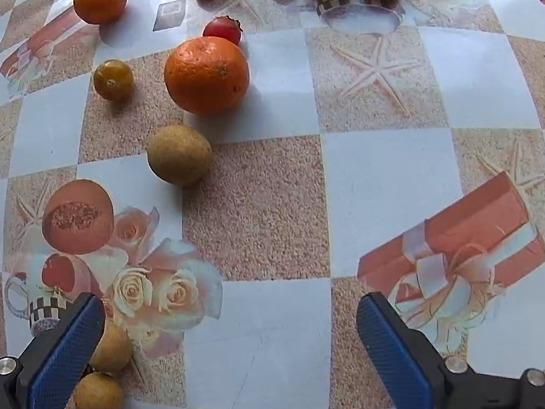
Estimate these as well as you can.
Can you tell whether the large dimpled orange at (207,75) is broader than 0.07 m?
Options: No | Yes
No

